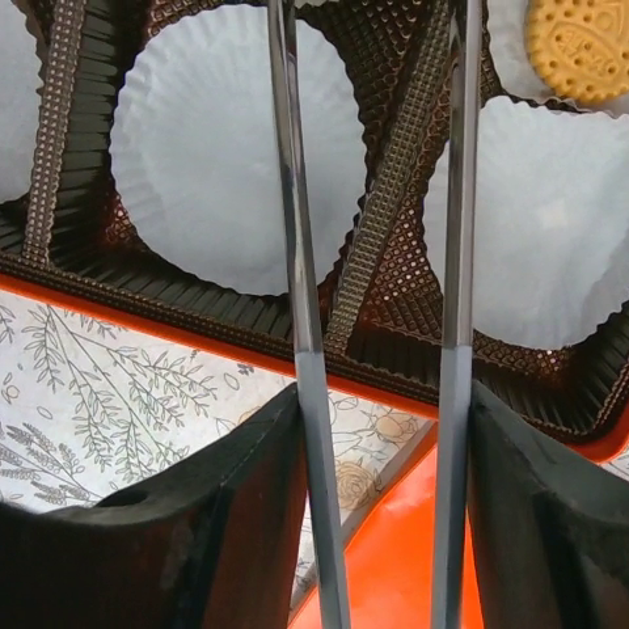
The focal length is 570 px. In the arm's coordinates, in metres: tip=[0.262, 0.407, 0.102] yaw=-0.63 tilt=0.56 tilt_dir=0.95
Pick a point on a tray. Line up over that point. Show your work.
Tray: pixel (49, 245)
Going straight down, the gripper lands at: (388, 300)
Error right in the picture ≈ -0.112 m
Error up in the picture ≈ 0.031 m
Picture right, in the arm's axes = (cos(yaw), sin(yaw)) = (cos(-0.63), sin(-0.63)) = (0.808, -0.589)
Picture up, in the arm's axes = (-sin(yaw), cos(yaw)) = (0.589, 0.808)
Move = error right · picture right + error up · picture up = -0.112 · (0.808, -0.589) + 0.031 · (0.589, 0.808) = (-0.072, 0.091) m
Target = tip + move = (0.262, 0.407) + (-0.072, 0.091) = (0.190, 0.498) m
Distance to move = √((-0.072)² + 0.091²) = 0.116 m
Lined up before moving (within 0.02 m)? 0.116 ≥ 0.02, so no
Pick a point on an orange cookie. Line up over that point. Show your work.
Orange cookie: pixel (596, 39)
Going straight down, the gripper lands at: (388, 300)
Error right in the picture ≈ 0.072 m
Error up in the picture ≈ 0.095 m
Picture right, in the arm's axes = (cos(yaw), sin(yaw)) = (cos(-0.63), sin(-0.63)) = (0.808, -0.589)
Picture up, in the arm's axes = (-sin(yaw), cos(yaw)) = (0.589, 0.808)
Move = error right · picture right + error up · picture up = 0.072 · (0.808, -0.589) + 0.095 · (0.589, 0.808) = (0.114, 0.034) m
Target = tip + move = (0.262, 0.407) + (0.114, 0.034) = (0.376, 0.441) m
Distance to move = √(0.114² + 0.034²) = 0.119 m
Lined up before moving (within 0.02 m)? 0.119 ≥ 0.02, so no
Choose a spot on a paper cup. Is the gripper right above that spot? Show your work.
Paper cup: pixel (577, 176)
Going straight down, the gripper lands at: (388, 300)
Error right in the picture ≈ 0.072 m
Error up in the picture ≈ 0.049 m
Picture right, in the arm's axes = (cos(yaw), sin(yaw)) = (cos(-0.63), sin(-0.63)) = (0.808, -0.589)
Picture up, in the arm's axes = (-sin(yaw), cos(yaw)) = (0.589, 0.808)
Move = error right · picture right + error up · picture up = 0.072 · (0.808, -0.589) + 0.049 · (0.589, 0.808) = (0.087, -0.003) m
Target = tip + move = (0.262, 0.407) + (0.087, -0.003) = (0.349, 0.404) m
Distance to move = √(0.087² + (-0.003)²) = 0.087 m
Lined up (within 0.02 m)? 0.087 ≥ 0.02, so no
